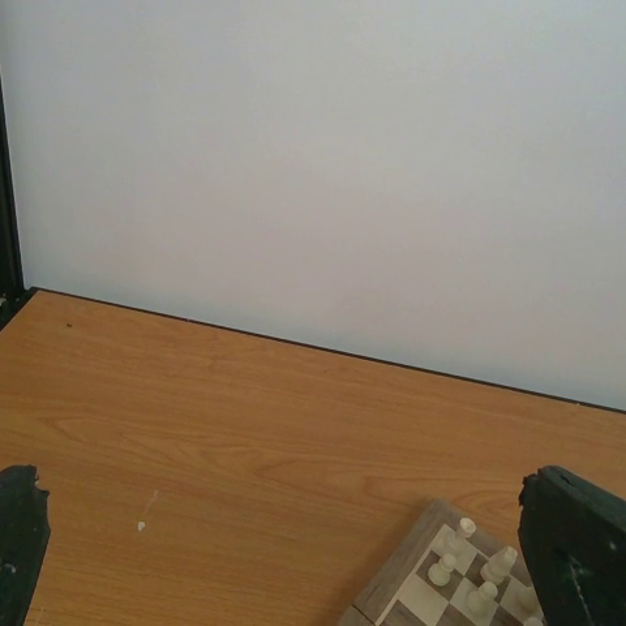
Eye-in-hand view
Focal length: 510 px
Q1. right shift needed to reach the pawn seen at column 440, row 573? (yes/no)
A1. Yes

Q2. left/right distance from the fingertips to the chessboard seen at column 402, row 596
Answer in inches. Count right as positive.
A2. +3.6

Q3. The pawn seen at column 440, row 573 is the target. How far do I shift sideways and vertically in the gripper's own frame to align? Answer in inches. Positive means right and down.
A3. [+4.9, +11.1]

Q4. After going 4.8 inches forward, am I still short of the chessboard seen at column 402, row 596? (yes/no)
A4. Yes

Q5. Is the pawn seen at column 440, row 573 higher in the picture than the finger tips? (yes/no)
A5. No

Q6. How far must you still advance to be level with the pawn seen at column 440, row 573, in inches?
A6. 8.2

